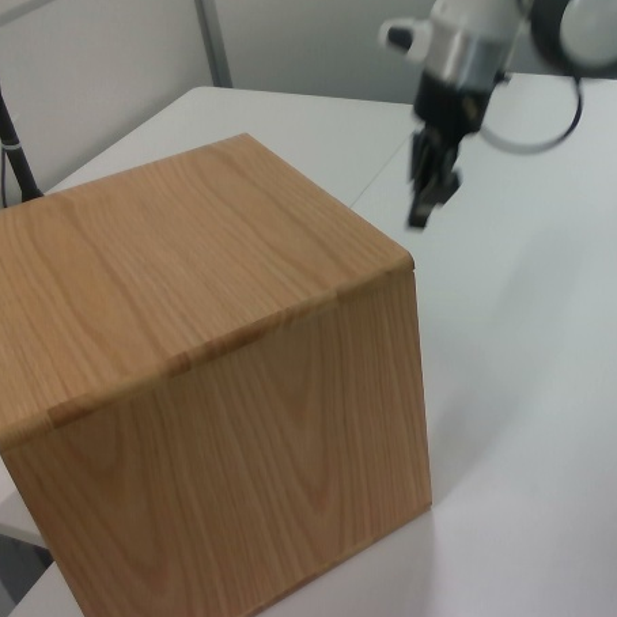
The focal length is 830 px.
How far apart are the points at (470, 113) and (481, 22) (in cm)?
9.2
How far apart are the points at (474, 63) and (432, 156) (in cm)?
11.1
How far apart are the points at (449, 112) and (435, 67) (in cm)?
4.6
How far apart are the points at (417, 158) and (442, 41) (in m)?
0.140
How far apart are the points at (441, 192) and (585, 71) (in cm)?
20.5
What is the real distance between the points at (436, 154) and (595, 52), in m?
0.209
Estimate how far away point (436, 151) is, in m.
0.844
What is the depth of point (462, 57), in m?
0.781
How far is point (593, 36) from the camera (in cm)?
67.9
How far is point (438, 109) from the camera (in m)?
0.819
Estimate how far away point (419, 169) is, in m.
0.877
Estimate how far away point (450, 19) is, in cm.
77.3
